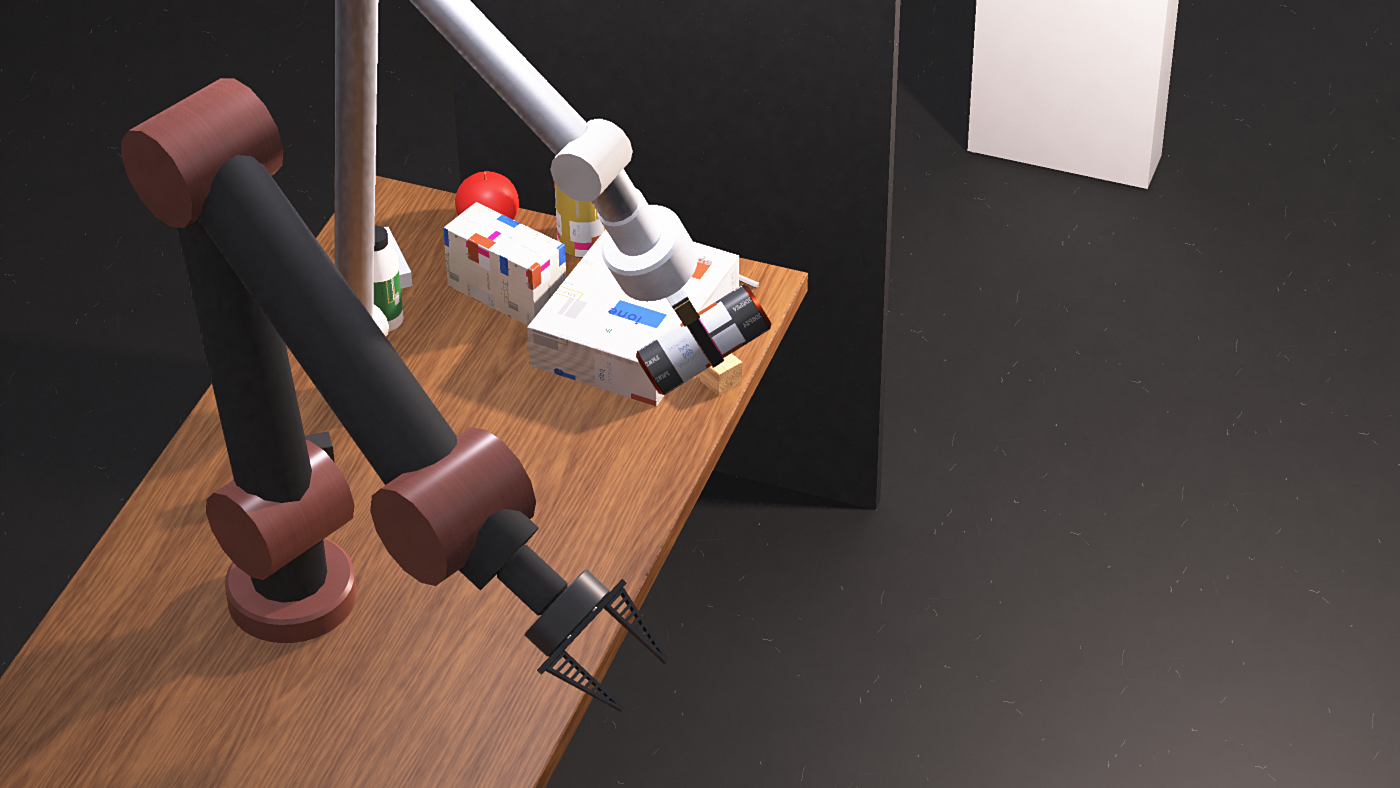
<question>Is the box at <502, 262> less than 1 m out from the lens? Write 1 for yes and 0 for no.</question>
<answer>0</answer>
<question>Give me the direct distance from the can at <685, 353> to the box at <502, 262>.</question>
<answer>0.47 m.</answer>
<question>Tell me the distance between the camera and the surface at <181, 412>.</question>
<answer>4.49 m.</answer>
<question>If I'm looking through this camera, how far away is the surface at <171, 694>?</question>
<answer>3.21 m.</answer>
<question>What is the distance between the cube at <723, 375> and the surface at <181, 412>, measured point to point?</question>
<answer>1.23 m.</answer>
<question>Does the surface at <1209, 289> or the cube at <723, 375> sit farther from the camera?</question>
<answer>The surface at <1209, 289>.</answer>
